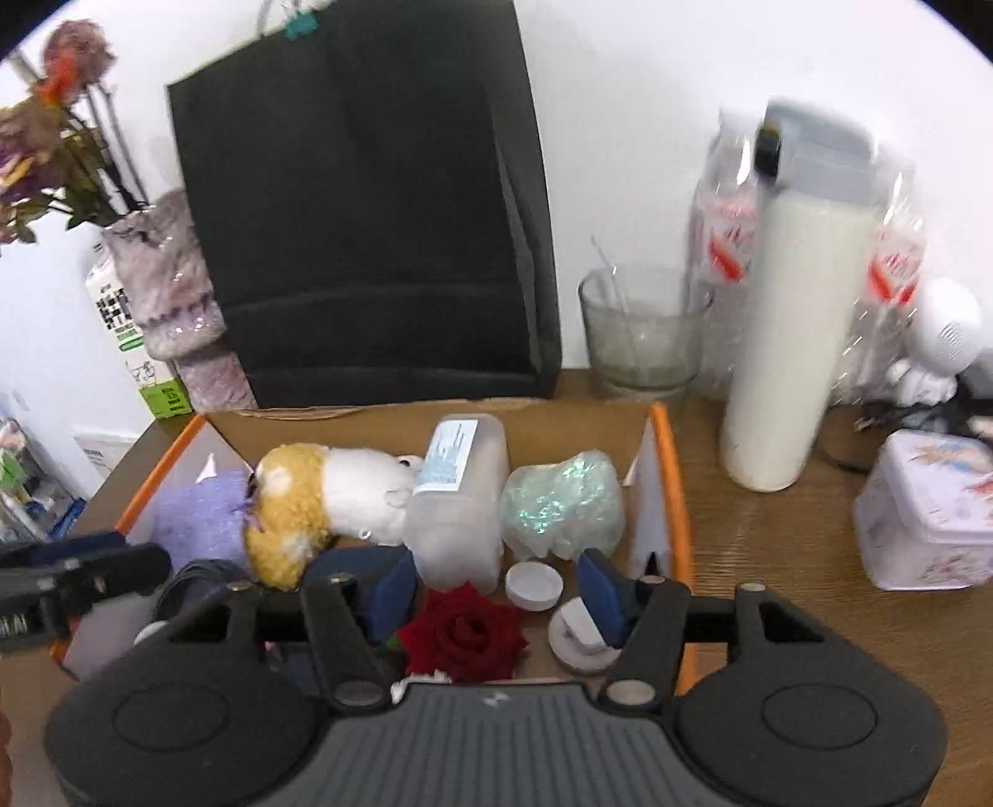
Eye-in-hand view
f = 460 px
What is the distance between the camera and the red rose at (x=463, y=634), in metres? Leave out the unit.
0.193
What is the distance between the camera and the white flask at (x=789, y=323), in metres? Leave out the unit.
0.195
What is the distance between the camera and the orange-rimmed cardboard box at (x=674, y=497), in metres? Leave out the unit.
0.191
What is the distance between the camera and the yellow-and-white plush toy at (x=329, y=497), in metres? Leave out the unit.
0.256
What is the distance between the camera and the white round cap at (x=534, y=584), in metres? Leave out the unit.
0.220
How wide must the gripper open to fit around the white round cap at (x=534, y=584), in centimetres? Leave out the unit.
3.0
